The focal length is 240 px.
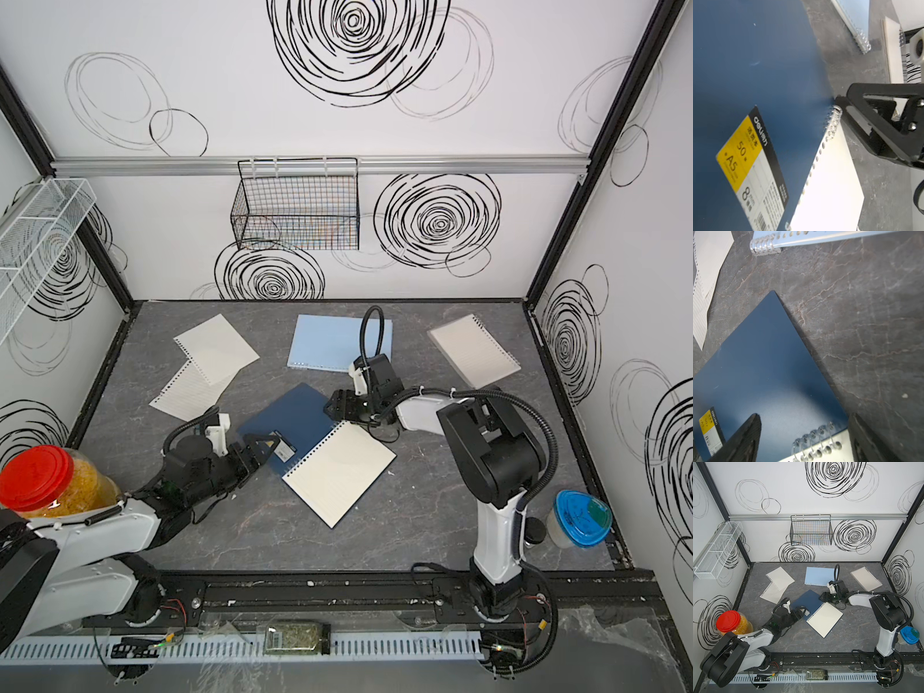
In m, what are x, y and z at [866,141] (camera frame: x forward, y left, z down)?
(0.286, -0.069, 0.029)

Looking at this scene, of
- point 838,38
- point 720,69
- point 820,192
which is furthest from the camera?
point 838,38

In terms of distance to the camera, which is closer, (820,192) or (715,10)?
(715,10)

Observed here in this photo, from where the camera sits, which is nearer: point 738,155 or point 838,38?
point 738,155

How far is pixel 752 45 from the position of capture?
172 millimetres

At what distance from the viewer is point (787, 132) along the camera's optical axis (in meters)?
0.200

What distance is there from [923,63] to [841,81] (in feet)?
0.325

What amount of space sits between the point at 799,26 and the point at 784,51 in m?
0.043

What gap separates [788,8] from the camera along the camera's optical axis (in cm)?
22.0

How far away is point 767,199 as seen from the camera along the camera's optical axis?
173 mm

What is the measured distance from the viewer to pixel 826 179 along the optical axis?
25.4 centimetres

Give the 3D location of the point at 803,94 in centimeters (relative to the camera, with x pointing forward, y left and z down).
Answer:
(22.9, 0.5, -1.9)

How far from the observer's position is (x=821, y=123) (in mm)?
256

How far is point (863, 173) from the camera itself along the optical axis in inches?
14.22

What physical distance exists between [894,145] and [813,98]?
0.288ft

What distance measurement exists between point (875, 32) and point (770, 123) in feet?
1.256

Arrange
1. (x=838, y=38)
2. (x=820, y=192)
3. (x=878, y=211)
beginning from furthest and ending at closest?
(x=878, y=211), (x=838, y=38), (x=820, y=192)

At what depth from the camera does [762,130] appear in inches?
6.78

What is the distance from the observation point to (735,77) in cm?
15.5

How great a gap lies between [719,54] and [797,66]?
9.0cm

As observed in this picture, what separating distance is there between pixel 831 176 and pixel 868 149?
0.197 feet

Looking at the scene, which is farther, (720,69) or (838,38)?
(838,38)

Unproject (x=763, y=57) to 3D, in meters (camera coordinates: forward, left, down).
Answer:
(0.181, 0.034, -0.041)
